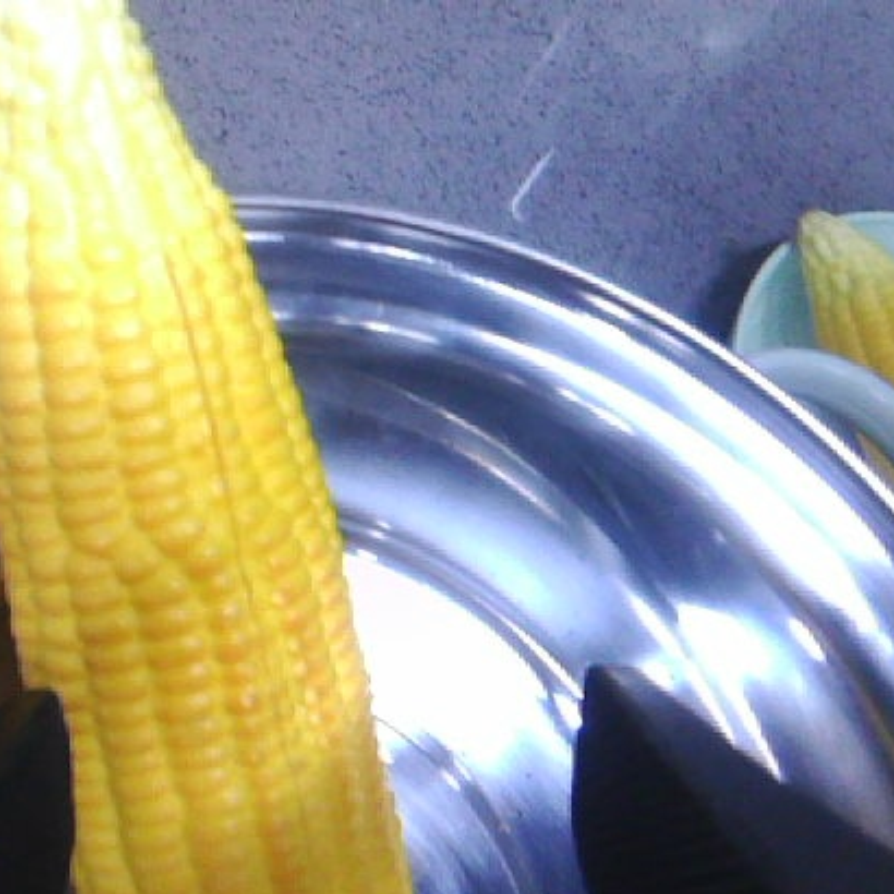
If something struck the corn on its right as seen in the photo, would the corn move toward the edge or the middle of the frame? The edge
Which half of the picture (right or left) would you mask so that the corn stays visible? Right
